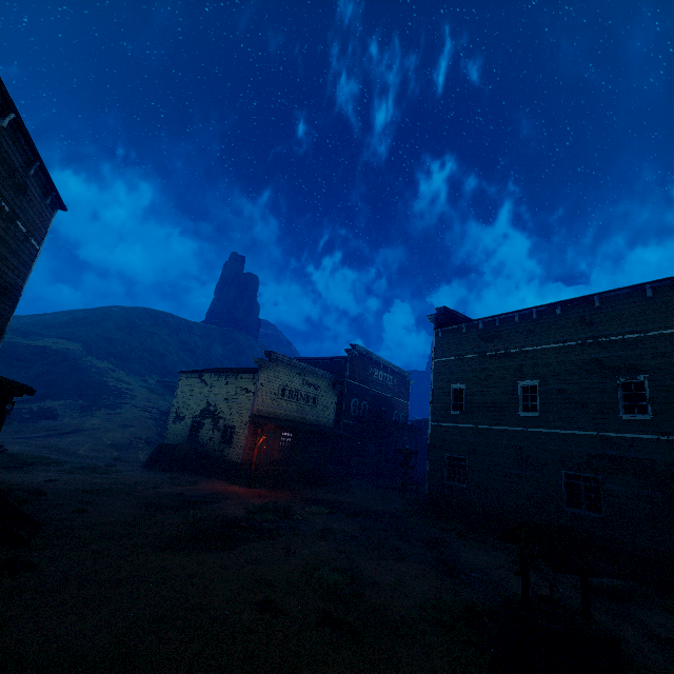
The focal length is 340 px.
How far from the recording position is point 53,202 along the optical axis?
1345cm

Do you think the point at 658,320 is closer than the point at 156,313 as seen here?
Yes

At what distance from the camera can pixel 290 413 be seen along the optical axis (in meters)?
26.6

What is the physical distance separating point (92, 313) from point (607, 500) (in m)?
74.2

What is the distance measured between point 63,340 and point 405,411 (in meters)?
53.5

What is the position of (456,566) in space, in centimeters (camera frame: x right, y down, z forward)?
(393, 753, 1109)

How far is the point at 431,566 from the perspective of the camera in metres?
10.8

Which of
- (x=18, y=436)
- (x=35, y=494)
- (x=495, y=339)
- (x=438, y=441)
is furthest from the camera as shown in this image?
(x=18, y=436)

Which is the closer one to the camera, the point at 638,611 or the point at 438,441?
the point at 638,611

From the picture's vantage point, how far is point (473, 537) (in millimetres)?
14805

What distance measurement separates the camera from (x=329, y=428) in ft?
96.6

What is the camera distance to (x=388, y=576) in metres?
9.34

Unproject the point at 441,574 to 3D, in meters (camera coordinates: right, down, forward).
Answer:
(3.16, 7.16, 10.16)

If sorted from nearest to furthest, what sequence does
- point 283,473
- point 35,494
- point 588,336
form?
point 35,494, point 588,336, point 283,473

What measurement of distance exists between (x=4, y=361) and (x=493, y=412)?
55.4 meters

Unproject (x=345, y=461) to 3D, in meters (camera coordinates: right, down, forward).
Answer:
(0.78, 10.89, 29.41)

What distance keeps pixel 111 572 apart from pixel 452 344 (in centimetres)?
1886

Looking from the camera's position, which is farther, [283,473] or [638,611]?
[283,473]

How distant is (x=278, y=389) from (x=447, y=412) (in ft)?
40.6

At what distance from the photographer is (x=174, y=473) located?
21.3 m

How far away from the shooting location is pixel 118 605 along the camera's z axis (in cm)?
627

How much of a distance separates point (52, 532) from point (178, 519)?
360 cm

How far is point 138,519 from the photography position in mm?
11297
